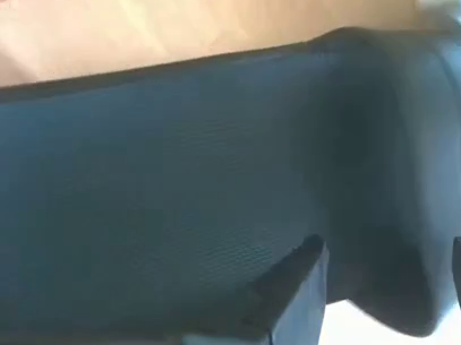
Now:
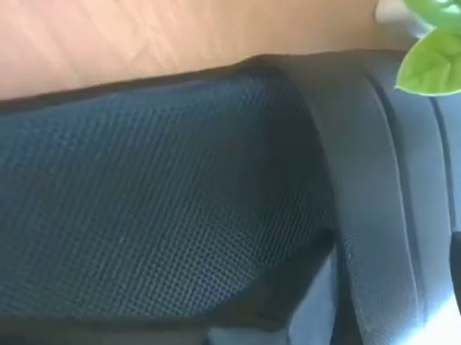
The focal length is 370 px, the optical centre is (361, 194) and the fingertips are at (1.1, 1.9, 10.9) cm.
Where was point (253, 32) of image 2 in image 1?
[312, 19]
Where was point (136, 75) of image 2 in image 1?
[216, 56]
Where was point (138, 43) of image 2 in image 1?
[218, 28]
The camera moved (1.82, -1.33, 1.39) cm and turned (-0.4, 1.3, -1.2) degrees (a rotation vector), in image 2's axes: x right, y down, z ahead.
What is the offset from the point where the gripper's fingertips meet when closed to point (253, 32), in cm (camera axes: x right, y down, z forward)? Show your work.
In image 1: (312, 19)
Lens distortion: small
Without the rotation = (312, 19) rotated by (0.4, -1.3, 1.2) degrees = (307, 14)
Shift in x = 307 - 253 = 54 px
Pixels from centre = 307 - 361 = -54 px
Depth = (focal length · move right - pixels from centre · move ahead) / shift = (370 · 1.82 - (-54) · 1.39) / 54 = (673.4 - (-75.06)) / 54 = 748.46 / 54 = 13.9 cm
Right of the camera = (x - centre x) · depth / focal length = (253 - 361) · 13.9 / 370 = -4.1 cm
Down from the camera = (y - centre y) · depth / focal length = (32 - 194) · 13.9 / 370 = -6.1 cm
Offset = (right, down, depth) - fingertips = (-4.1, -6.1, 13.9) - (1.1, 1.9, 10.9) = (-5.2, -8.0, 3.0) cm
Would the fingertips close on that exact spot? no
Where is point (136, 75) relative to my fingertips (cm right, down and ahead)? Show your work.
In image 1: (216, 56)
Lens distortion: small
Without the rotation = (216, 56) rotated by (0.4, -1.3, 1.2) degrees = (209, 49)
Shift in x = 209 - 136 = 73 px
Pixels from centre = 209 - 361 = -152 px
Depth = (focal length · move right - pixels from centre · move ahead) / shift = (370 · 1.82 - (-152) · 1.39) / 73 = (673.4 - (-211.28)) / 73 = 884.68 / 73 = 12.1 cm
Right of the camera = (x - centre x) · depth / focal length = (136 - 361) · 12.1 / 370 = -7.4 cm
Down from the camera = (y - centre y) · depth / focal length = (75 - 194) · 12.1 / 370 = -3.9 cm
Offset = (right, down, depth) - fingertips = (-7.4, -3.9, 12.1) - (1.1, 1.9, 10.9) = (-8.5, -5.8, 1.2) cm
Would the fingertips close on that exact spot? no
